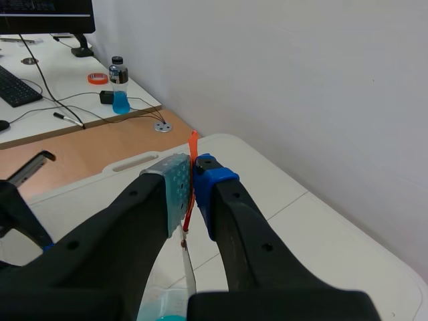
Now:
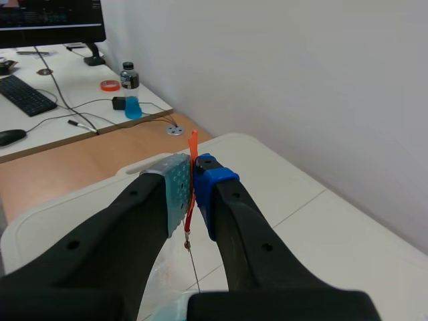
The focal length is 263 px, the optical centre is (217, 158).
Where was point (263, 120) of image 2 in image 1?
[250, 121]
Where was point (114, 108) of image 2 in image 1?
[102, 102]
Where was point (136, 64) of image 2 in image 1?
[125, 59]
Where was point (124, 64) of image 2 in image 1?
[113, 58]
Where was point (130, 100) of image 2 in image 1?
[119, 95]
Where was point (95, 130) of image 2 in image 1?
[81, 123]
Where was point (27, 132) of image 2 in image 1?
[10, 123]
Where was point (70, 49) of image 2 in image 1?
[57, 39]
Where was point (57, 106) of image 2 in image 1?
[42, 98]
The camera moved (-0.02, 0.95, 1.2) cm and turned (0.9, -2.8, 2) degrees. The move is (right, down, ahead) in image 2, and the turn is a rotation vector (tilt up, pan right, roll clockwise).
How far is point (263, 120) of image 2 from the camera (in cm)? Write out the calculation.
In image 1: (250, 121)
Lens distortion: small
Without the rotation = (250, 121) rotated by (-0.9, 2.8, -2) degrees = (262, 124)
Parallax in y = 124 - 120 = 4 px, too small to triangulate
Depth by eye ~ 82.0 cm
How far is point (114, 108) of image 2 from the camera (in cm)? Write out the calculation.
In image 1: (102, 102)
Lens distortion: small
Without the rotation = (102, 102) rotated by (-0.9, 2.8, -2) degrees = (116, 111)
Parallax in y = 111 - 108 = 3 px, too small to triangulate
Depth by eye ~ 111.0 cm
